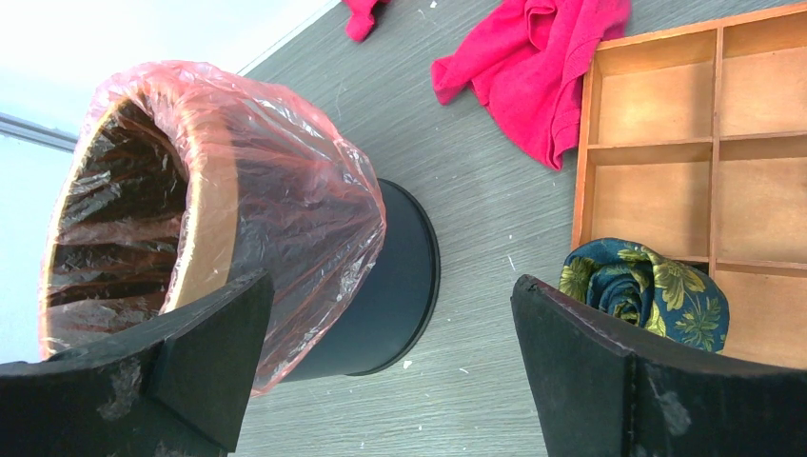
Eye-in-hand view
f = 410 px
* **the trash bag near (220, 188) distance from lens:** 23 cm
* **the magenta cloth near (525, 52) side relative to gripper (left/right):** Right
* **jaw tips to the magenta cloth near (525, 52) forward along the approach axis:** 31 cm
